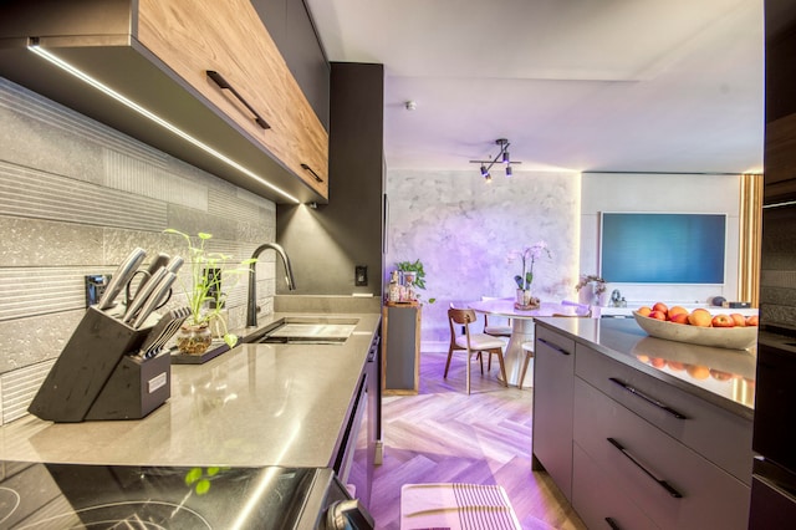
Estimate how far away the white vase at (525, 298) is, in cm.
345.7
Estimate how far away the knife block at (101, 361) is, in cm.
63.5
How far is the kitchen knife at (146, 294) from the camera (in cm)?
67.9
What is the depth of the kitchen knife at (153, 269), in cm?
75.0
